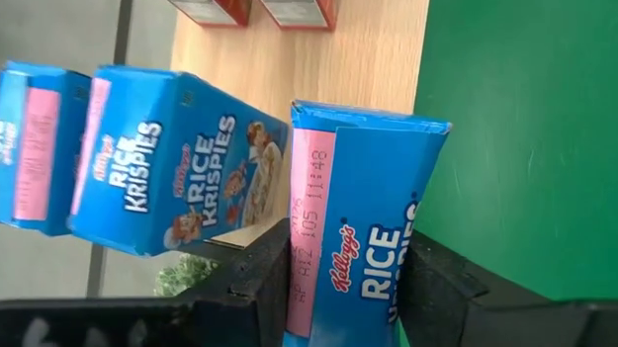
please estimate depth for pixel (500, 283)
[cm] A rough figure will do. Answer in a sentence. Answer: From the lens, pixel (500, 283) is about 6 centimeters away.
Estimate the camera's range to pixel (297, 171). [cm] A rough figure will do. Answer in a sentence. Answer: From where the picture was taken, pixel (297, 171) is about 8 centimeters away.
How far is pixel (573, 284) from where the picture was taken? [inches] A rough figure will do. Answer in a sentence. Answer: The distance between the lens and pixel (573, 284) is 12 inches.
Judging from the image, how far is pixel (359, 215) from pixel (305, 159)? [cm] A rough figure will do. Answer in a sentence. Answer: The estimated distance from pixel (305, 159) to pixel (359, 215) is 2 centimeters.
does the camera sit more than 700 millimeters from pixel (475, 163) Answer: No.
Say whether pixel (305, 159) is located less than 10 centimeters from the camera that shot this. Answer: Yes.
